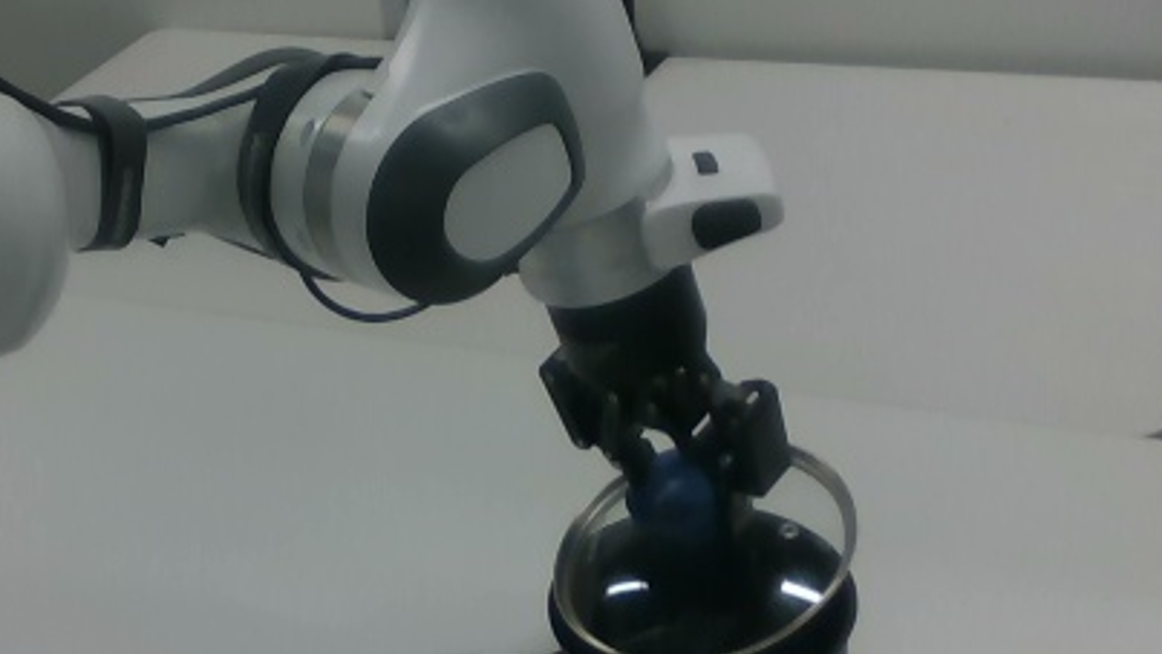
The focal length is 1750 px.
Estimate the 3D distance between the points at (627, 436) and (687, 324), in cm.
10.0
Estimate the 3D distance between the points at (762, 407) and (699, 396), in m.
0.032
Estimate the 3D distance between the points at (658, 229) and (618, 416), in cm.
13.8
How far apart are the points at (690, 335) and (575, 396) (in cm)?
10.6
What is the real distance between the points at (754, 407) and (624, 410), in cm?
7.9
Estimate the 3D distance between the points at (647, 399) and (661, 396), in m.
0.007
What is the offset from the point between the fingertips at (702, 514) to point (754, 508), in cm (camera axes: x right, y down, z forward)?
1.9, -0.5, -4.1
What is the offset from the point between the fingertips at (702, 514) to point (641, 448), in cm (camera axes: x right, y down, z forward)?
-3.3, -3.6, 0.1
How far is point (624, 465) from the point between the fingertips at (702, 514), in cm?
5.0
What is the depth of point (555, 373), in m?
0.940
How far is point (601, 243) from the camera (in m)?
0.807
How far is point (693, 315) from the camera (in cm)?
85.9
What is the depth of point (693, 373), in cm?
86.7
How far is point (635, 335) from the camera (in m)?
0.846
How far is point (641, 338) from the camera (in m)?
0.847
